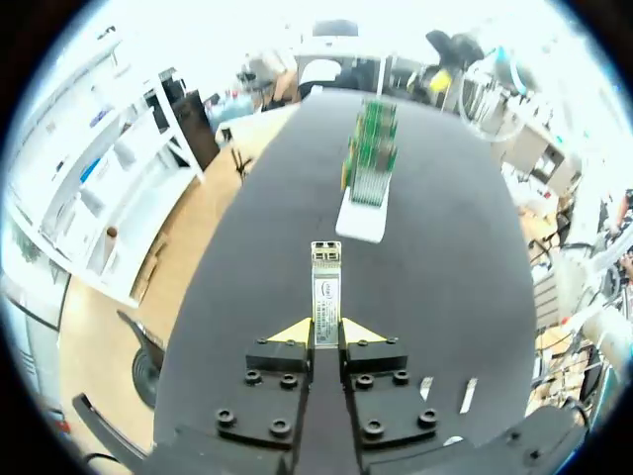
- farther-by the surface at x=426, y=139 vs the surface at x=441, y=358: 0.263 metres
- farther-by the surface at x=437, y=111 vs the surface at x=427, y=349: 0.364 metres
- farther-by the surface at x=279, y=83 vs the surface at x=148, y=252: 0.752 metres
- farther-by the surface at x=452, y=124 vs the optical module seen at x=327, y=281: 0.460 metres
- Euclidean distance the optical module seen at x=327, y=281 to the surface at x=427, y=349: 0.245 metres
